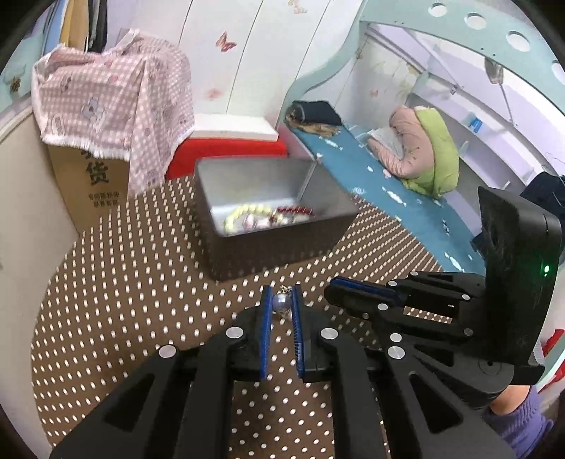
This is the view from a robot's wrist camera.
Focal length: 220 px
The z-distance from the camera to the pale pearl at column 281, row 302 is 123 mm.
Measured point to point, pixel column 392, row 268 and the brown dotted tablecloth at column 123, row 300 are 312 mm apart.
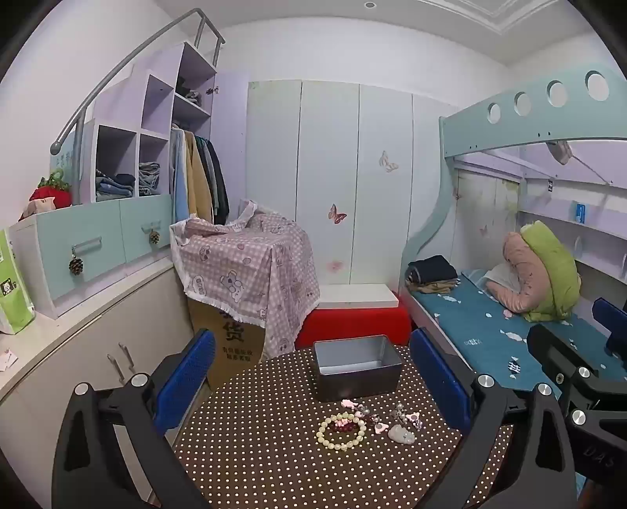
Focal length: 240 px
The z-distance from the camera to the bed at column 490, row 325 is 1029 mm.
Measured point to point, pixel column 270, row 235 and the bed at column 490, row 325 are 1262 mm apart.
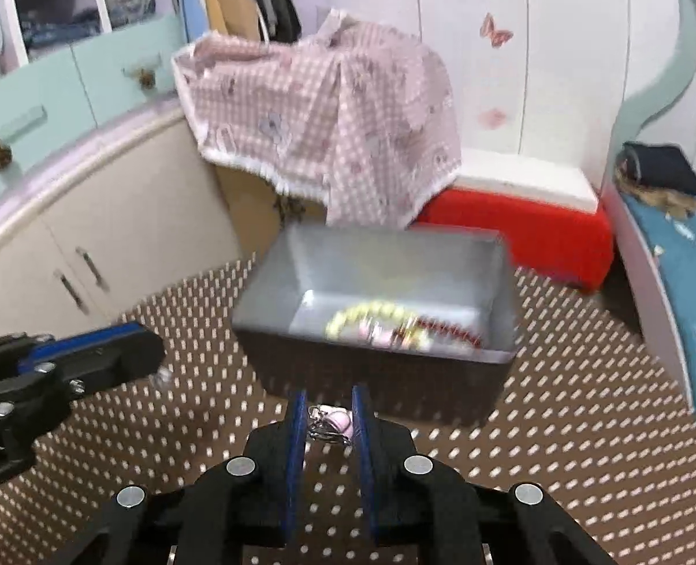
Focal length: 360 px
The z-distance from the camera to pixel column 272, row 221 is 992 mm.
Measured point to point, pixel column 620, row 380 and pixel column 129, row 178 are 903 mm apart.
